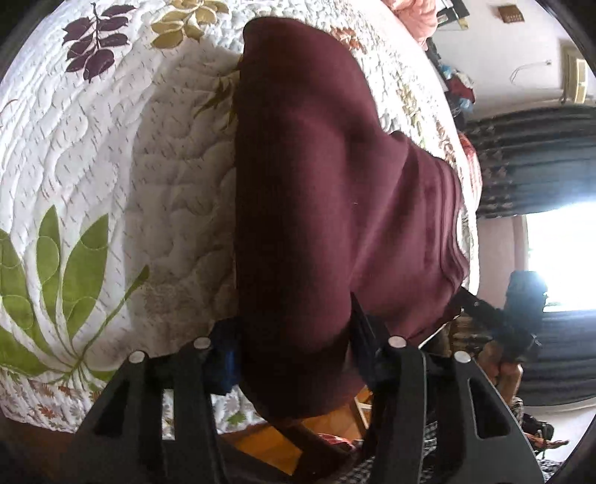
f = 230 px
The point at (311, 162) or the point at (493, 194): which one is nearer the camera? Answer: point at (311, 162)
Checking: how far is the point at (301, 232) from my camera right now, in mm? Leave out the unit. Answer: 90
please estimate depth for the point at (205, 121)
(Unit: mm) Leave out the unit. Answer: 111
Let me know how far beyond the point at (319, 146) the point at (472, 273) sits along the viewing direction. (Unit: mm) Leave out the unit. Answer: 500
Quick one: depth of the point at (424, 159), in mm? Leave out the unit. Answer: 183
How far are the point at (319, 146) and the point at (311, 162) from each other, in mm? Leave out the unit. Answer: 10
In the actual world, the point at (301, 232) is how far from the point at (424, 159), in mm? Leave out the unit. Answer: 169
